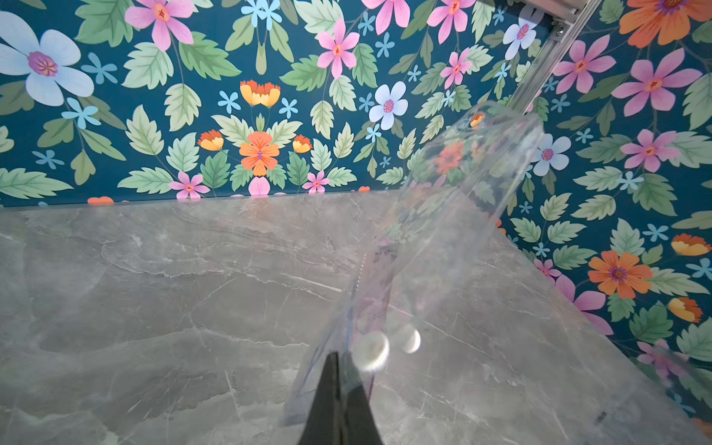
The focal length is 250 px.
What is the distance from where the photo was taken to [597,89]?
1.607 ft

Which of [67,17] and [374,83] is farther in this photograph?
[374,83]

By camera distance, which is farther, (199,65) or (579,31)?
(579,31)

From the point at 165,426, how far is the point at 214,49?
425 mm

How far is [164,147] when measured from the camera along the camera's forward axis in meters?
0.400

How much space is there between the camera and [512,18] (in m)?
0.475

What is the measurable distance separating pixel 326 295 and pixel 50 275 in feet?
1.126

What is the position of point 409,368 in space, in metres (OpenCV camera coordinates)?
(0.088, 0.181, 0.334)

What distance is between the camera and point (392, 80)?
472 millimetres

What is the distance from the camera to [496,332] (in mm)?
408

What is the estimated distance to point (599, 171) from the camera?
501 millimetres

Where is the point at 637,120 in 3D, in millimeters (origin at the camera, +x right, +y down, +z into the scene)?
(530, -174, 448)

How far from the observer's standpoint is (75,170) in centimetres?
37.7

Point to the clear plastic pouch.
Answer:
(455, 216)

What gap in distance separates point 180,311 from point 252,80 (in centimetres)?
32.7

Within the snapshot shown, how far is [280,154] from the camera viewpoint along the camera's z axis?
481 mm

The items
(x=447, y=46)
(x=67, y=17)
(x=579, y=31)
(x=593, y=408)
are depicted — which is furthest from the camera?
(x=579, y=31)

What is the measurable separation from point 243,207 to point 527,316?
21.61 inches
